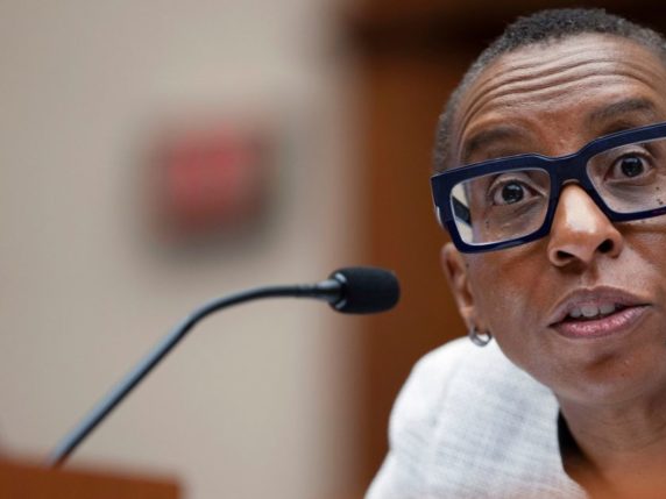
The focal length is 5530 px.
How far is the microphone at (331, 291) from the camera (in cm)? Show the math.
Edges: (51, 456), (400, 288)
Physical size across the line of sight ≈ 20.6 cm
Size in the image = √((400 − 51)² + (456 − 288)²) = 387 px
Depth = focal length × physical size ÷ size in the image = 5530 × 20.6 ÷ 387 = 294.4 cm
